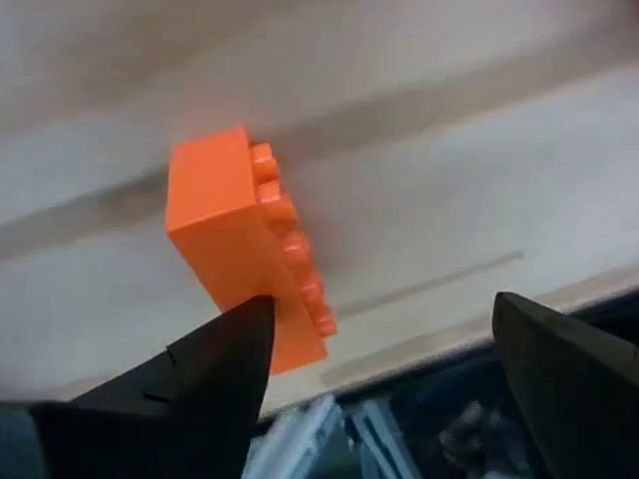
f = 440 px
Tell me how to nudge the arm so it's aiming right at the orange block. Roughly 3.0 cm to the left and 2.3 cm up.
